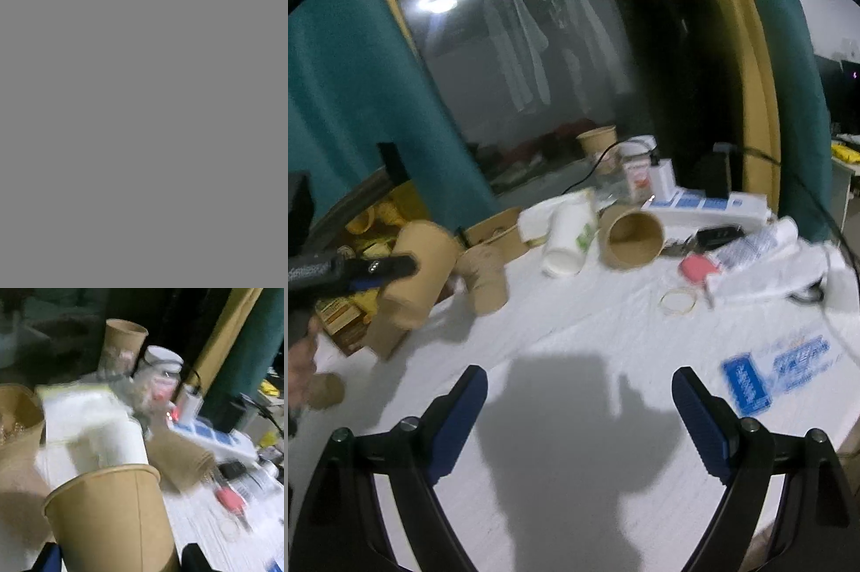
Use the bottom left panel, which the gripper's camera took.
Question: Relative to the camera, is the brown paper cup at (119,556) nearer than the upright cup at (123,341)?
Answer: Yes.

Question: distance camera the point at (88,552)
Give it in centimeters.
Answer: 10 cm.

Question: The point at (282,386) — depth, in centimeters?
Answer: 124 cm.

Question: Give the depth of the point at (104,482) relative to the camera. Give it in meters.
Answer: 0.11 m.

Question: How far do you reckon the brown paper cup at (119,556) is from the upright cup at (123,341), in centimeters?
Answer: 39 cm.

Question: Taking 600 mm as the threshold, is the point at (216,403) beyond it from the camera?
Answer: Yes.

